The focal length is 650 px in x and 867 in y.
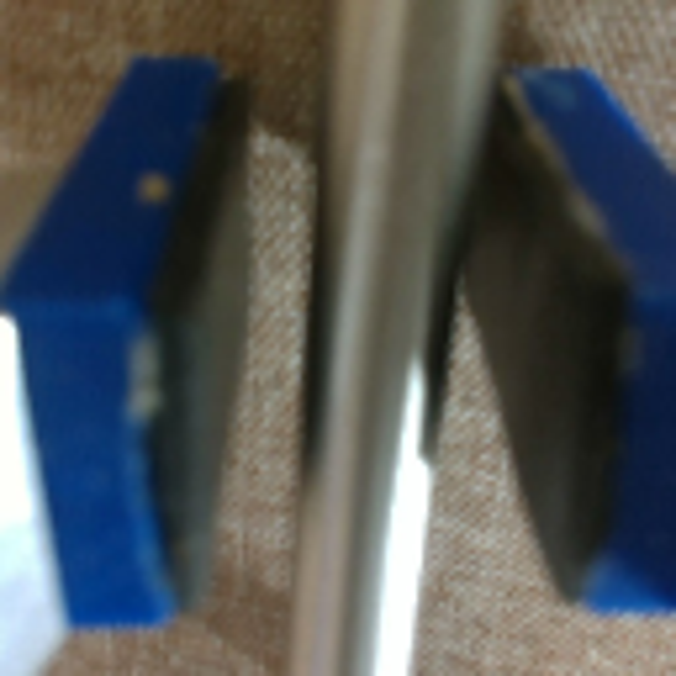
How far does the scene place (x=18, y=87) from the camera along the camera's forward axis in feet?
0.789

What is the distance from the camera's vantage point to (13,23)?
9.18 inches

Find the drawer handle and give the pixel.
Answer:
(393, 319)
